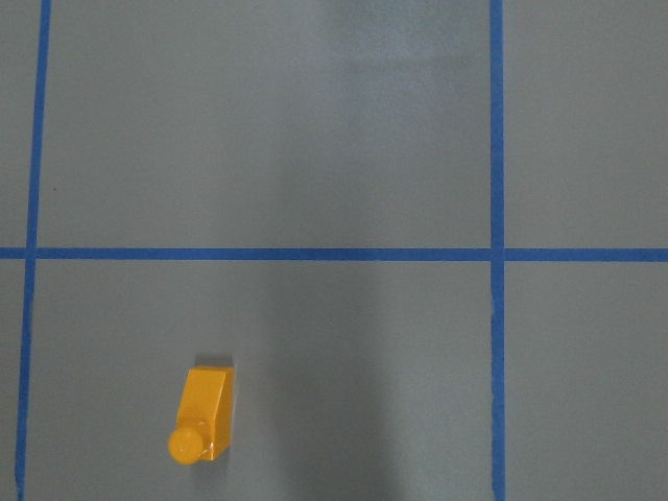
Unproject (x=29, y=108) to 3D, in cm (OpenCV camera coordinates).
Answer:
(-27.7, -12.8, 43.6)

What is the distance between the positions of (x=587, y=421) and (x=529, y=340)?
72 millimetres

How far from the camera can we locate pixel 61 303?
42.3 centimetres

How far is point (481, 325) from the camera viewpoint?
1.240 ft

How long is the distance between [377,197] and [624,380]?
234 millimetres

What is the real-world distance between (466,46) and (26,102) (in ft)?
1.28

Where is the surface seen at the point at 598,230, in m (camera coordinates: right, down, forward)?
(0.202, -0.014, 0.371)

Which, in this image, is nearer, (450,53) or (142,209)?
(450,53)

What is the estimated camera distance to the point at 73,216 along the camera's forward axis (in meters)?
0.43

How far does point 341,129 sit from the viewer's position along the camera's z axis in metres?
0.40

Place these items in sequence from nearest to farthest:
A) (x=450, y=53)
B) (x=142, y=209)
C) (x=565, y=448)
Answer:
(x=565, y=448)
(x=450, y=53)
(x=142, y=209)

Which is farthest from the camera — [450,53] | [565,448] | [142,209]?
[142,209]

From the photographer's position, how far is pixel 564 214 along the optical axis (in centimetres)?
37.5

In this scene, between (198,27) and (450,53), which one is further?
(198,27)

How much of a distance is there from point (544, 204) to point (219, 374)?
0.945 feet

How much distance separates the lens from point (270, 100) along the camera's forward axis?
1.342ft

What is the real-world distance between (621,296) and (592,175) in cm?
9.5

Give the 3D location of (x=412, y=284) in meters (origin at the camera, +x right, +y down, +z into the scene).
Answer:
(0.062, 0.028, 0.386)

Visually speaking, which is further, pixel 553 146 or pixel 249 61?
pixel 249 61

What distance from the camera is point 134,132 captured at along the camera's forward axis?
0.42m

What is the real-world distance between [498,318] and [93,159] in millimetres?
370

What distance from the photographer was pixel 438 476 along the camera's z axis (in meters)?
0.38

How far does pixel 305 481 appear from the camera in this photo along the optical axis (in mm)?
388
